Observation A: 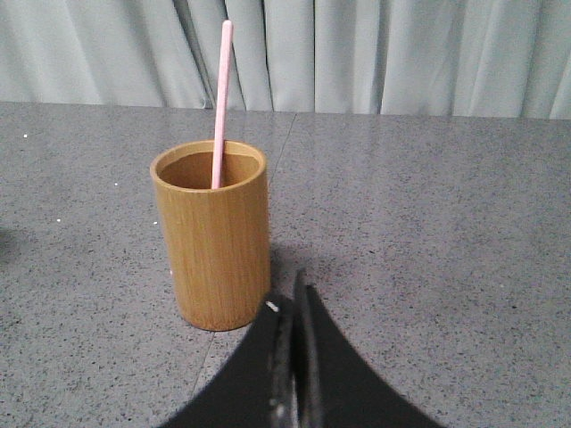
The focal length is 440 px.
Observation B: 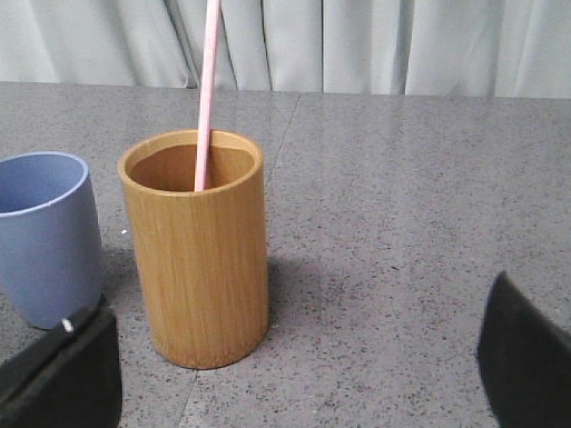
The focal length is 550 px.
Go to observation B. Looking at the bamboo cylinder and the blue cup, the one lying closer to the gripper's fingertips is the bamboo cylinder.
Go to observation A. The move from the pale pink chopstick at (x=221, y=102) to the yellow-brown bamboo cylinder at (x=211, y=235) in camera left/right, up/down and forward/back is 0 centimetres to the left, 10 centimetres down and 3 centimetres back.
